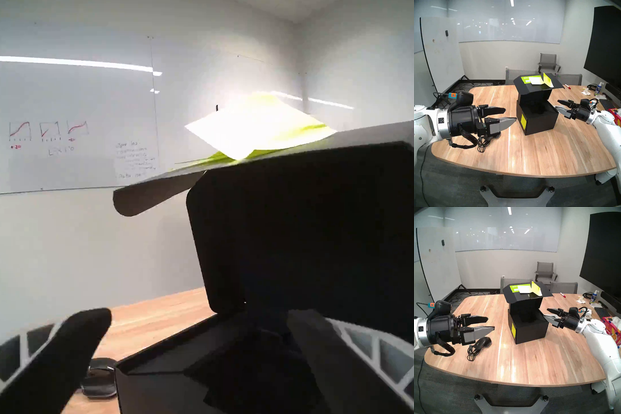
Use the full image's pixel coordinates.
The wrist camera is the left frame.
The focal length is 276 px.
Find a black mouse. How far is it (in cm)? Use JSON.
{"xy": [98, 376], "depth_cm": 43.6}
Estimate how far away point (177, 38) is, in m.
2.190
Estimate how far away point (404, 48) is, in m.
1.939
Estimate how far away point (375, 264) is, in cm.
24.7
